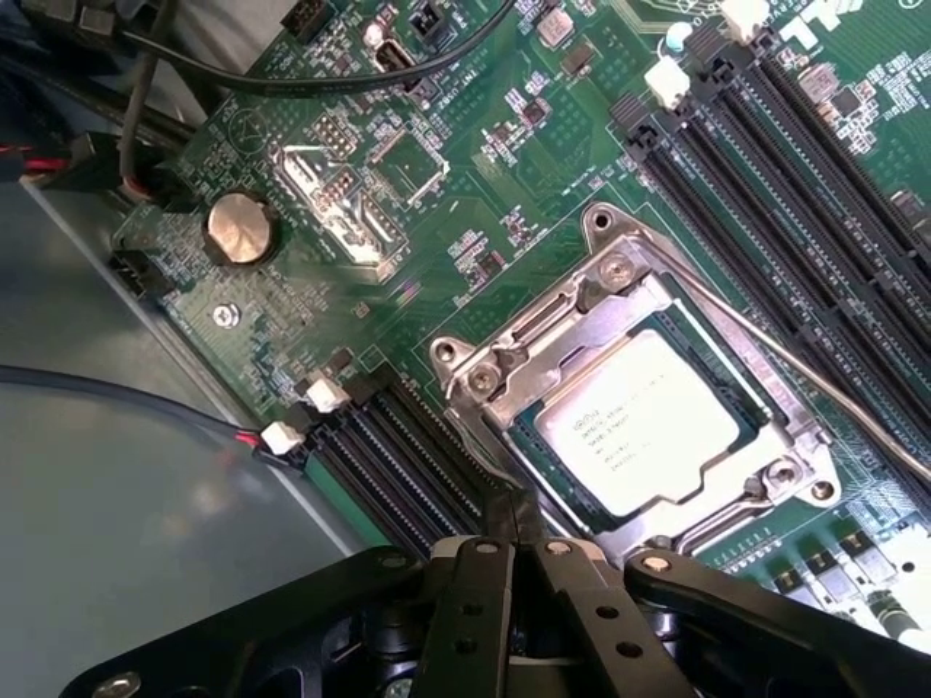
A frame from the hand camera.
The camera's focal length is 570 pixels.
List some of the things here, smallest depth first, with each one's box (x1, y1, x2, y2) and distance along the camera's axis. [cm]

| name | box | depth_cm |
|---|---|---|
| silver screw | [642, 557, 671, 573] | 10.3 |
| black cable | [121, 0, 516, 99] | 13.0 |
| black memory slot | [743, 60, 931, 298] | 13.4 |
| black memory slot | [710, 90, 931, 366] | 13.5 |
| black cable | [119, 0, 179, 189] | 13.8 |
| black memory slot | [678, 125, 927, 435] | 14.0 |
| silver screw | [599, 254, 636, 286] | 14.5 |
| silver computer processor | [431, 204, 841, 560] | 15.0 |
| green motherboard | [115, 0, 931, 585] | 15.3 |
| black memory slot | [356, 409, 477, 535] | 17.1 |
| black memory slot | [335, 420, 449, 541] | 17.3 |
| black cable | [0, 42, 195, 151] | 17.3 |
| black memory slot | [316, 436, 431, 558] | 17.5 |
| silver screw | [212, 304, 241, 329] | 17.5 |

